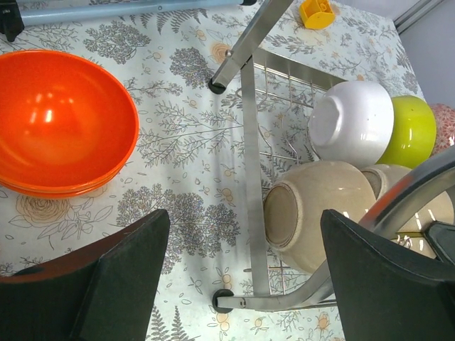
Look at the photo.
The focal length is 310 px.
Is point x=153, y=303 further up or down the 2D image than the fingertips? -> Down
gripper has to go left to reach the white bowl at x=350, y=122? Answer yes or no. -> No
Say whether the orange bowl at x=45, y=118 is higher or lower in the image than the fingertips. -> Higher
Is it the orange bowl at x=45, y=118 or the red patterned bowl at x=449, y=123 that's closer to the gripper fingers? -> The orange bowl
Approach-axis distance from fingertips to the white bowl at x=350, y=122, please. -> 16.8cm
